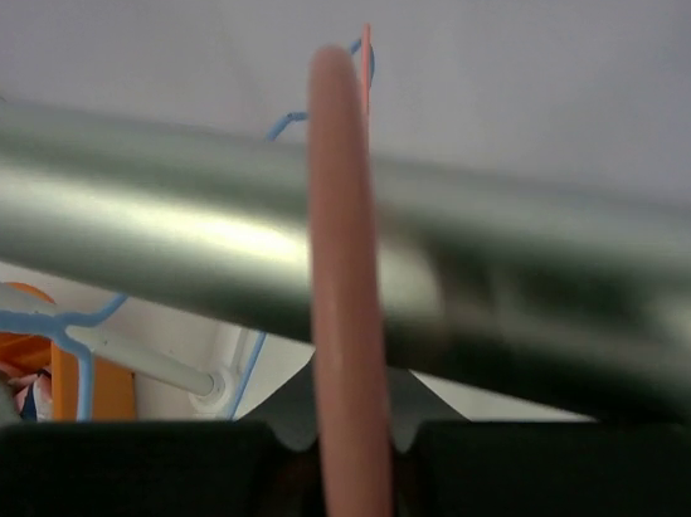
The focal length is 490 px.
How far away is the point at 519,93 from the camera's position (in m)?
0.473

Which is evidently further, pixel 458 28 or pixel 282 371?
pixel 282 371

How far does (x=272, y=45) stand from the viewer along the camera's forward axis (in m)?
0.506

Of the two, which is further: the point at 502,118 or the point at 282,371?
the point at 282,371

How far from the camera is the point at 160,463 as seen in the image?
0.105 ft

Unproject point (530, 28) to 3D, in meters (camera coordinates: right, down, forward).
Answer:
(0.153, -0.190, 0.402)

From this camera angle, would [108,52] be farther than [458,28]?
Yes

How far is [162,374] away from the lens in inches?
18.23

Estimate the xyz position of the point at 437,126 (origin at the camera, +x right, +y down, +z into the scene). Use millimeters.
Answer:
(104, -149, 556)

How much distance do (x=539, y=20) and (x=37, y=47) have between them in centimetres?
59.1

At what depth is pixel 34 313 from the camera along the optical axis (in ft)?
0.982

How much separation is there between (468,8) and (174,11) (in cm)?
29.1

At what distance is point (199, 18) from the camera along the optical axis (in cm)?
49.7

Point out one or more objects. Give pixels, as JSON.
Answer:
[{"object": "pink hanger", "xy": [345, 277]}, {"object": "rail", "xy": [106, 201]}]

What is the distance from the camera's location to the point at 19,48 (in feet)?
2.097

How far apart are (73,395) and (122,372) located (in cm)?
11.4

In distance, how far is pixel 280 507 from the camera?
0.118 feet

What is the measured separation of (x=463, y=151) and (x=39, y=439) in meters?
0.593
